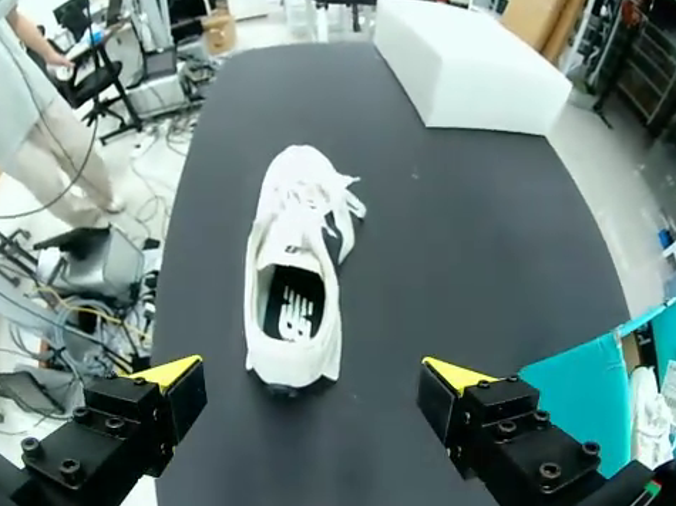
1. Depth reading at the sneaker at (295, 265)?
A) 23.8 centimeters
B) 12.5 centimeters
A) 23.8 centimeters
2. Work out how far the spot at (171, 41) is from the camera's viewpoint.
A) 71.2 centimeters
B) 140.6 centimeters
B) 140.6 centimeters
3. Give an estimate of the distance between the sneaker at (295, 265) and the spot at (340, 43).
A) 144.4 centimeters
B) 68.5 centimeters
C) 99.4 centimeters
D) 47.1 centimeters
B) 68.5 centimeters
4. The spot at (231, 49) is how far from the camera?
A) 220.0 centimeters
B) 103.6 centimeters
A) 220.0 centimeters
